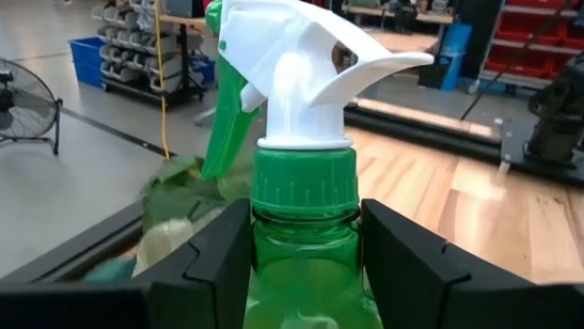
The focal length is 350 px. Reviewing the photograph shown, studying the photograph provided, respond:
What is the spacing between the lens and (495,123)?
67.9cm

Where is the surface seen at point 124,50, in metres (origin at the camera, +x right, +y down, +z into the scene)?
(-1.440, -0.976, 2.869)

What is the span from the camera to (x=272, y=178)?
92 millimetres

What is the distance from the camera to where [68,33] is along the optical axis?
4222 mm

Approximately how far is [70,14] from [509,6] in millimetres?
5651

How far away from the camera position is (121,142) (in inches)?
91.30

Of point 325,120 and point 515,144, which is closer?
point 325,120

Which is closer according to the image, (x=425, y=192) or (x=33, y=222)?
(x=425, y=192)

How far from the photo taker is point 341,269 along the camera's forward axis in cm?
9.2

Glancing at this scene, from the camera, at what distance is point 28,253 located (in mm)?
1400

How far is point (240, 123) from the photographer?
0.13 metres

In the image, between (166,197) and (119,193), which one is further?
(119,193)

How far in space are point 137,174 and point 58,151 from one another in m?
0.61

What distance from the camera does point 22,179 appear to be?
1.85 metres

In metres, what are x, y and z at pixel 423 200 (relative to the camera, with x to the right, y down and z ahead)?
(0.167, 0.045, 0.449)

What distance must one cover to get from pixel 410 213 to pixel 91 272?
34.3cm

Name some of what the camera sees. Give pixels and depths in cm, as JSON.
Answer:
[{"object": "cap", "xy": [304, 182], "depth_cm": 9.0}]

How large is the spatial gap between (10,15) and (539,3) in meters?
6.73
